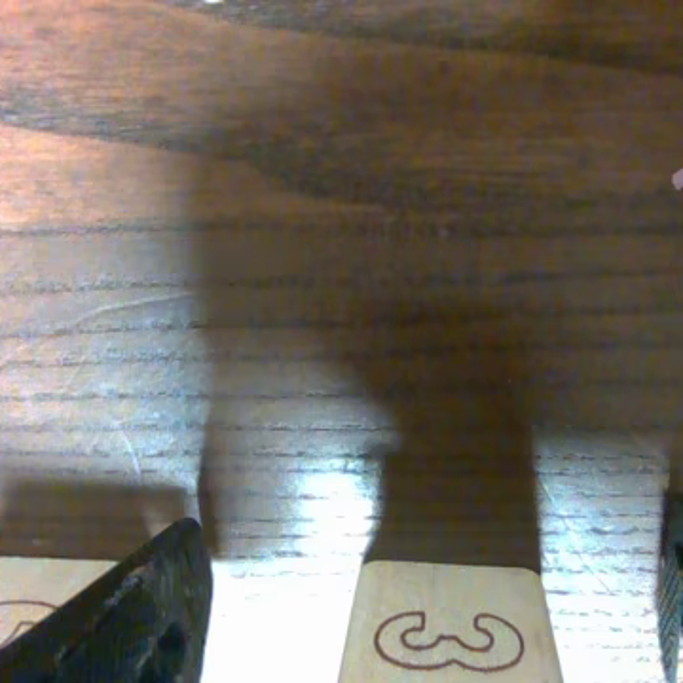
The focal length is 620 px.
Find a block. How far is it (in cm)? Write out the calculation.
Pixel: (450, 619)
Edge pixels: (350, 622), (549, 622)
Apparent size = 549 - 350 = 199 px
Actual size ≈ 2.9 cm
Depth = focal length * actual size / apparent size = 620 * 2.9 / 199 = 9.0 cm
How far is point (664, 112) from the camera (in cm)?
7.8
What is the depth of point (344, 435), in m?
0.093
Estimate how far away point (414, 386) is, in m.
0.091
